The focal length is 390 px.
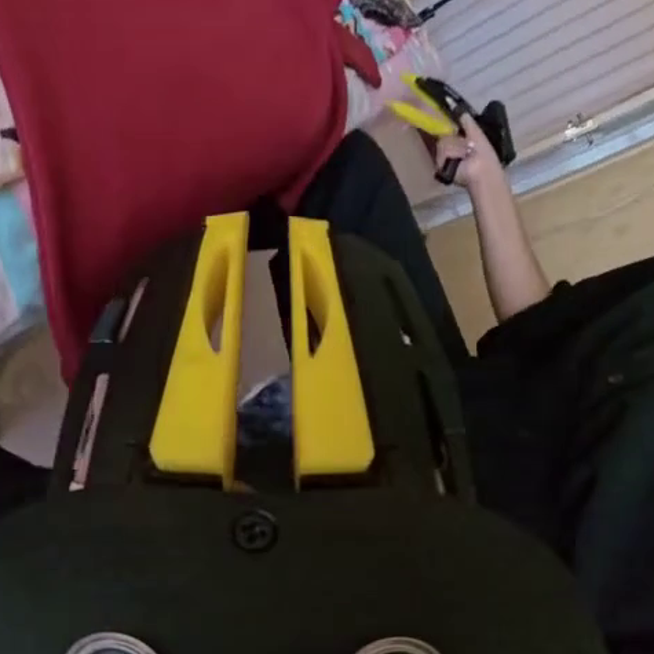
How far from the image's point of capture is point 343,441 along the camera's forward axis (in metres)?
0.074

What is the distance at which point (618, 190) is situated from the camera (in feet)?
4.935

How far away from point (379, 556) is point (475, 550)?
1.6 cm

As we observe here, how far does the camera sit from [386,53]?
2.854 ft

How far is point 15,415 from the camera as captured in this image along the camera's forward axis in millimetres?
770

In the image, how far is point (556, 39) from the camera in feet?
6.903

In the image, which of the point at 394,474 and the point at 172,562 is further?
the point at 394,474

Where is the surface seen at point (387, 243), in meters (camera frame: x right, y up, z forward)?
(0.102, 0.135, 0.632)

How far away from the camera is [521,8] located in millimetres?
2051

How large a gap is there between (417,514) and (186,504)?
3.5 cm

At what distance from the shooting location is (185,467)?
0.215ft

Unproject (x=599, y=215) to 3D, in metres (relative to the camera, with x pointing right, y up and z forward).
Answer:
(1.234, 0.416, 1.471)

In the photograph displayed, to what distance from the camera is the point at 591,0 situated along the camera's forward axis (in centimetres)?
178.1

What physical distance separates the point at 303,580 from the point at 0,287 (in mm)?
304

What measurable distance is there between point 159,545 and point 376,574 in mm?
31

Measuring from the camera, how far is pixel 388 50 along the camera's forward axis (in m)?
0.887

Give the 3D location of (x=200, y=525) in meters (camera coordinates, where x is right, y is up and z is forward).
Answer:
(-0.018, -0.030, 0.054)

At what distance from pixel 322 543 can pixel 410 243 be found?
64.4 centimetres

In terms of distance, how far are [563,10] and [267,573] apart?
3.418 meters
